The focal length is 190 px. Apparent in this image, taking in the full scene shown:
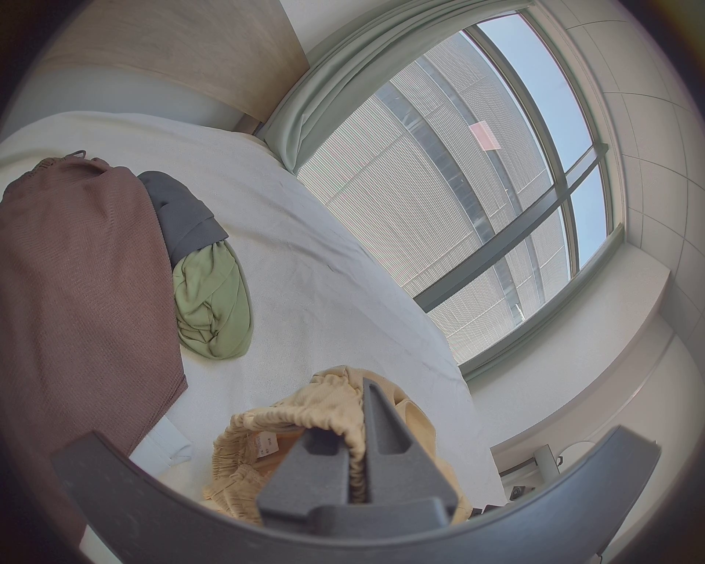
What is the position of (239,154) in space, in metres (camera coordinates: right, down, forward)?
(-0.376, -0.428, 0.504)

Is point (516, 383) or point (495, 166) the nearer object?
point (495, 166)

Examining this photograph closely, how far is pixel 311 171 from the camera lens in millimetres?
1009

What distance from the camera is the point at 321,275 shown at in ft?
1.531

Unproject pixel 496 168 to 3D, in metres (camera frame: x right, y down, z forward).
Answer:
(1.016, -0.802, 1.010)

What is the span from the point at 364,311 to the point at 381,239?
0.830 metres

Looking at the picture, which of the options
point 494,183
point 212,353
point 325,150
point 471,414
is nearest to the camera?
point 212,353

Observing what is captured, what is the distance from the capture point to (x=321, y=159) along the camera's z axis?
3.199ft

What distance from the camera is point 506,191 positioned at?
3.589 feet

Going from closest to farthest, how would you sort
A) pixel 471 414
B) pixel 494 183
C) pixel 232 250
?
pixel 232 250, pixel 471 414, pixel 494 183

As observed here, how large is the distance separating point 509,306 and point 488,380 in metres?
0.767

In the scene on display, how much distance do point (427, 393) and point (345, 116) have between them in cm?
123.4

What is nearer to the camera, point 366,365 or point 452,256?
point 366,365

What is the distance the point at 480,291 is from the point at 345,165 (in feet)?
4.555

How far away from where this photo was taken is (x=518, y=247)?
1216 millimetres

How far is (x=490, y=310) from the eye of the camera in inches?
58.86

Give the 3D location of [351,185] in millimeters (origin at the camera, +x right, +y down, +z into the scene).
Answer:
(-5, -582, 1071)

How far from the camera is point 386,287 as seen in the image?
0.941 metres

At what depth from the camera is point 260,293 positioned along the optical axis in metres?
0.277

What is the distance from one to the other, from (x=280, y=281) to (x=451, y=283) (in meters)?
1.351

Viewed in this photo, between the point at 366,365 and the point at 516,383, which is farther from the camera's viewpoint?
the point at 516,383

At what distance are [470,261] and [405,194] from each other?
724 mm

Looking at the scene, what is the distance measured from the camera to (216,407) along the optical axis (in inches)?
5.46
